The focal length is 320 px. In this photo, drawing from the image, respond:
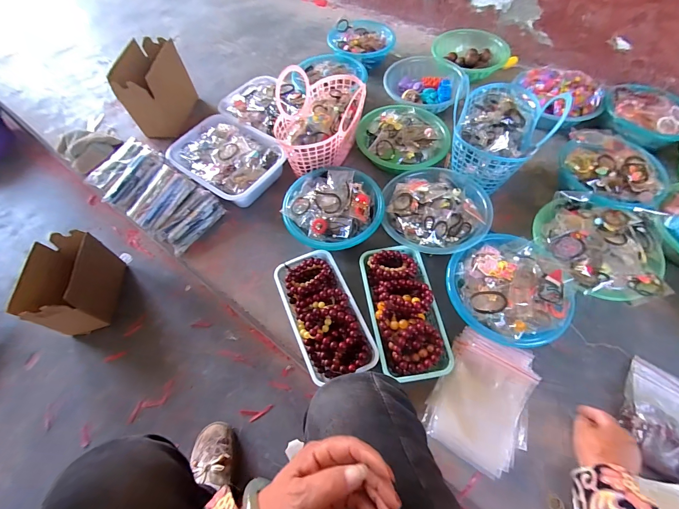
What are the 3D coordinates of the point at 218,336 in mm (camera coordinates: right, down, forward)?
(-325, 221, 846)

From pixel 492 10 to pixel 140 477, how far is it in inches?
56.52

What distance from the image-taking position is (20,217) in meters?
1.029

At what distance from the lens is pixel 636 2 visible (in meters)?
0.840

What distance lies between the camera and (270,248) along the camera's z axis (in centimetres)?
80.5

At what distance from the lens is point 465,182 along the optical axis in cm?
73.9

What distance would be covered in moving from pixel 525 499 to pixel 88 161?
4.091 feet

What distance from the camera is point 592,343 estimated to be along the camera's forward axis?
62.1 cm

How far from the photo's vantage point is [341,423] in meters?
0.345

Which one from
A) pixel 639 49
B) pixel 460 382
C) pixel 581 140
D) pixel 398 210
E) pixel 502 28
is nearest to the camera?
pixel 460 382

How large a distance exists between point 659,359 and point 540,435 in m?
0.316

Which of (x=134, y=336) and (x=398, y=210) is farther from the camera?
(x=134, y=336)

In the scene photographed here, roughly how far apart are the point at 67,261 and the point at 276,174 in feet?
1.988

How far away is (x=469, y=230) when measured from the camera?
26.64 inches

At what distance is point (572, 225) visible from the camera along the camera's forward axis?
65.4 centimetres

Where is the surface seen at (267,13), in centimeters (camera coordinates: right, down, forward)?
(-30.2, -101.7, 132.9)

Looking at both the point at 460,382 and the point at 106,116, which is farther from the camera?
the point at 106,116

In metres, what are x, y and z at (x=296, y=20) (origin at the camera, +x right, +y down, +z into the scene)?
(-0.178, -0.970, 1.304)

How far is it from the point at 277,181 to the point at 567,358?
2.516ft

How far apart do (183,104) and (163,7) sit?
2.842 feet

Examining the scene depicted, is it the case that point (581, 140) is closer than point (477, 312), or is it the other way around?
point (477, 312)

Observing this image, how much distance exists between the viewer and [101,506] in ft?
0.991

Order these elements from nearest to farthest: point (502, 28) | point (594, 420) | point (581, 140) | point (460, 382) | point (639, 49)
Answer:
point (594, 420), point (460, 382), point (581, 140), point (639, 49), point (502, 28)
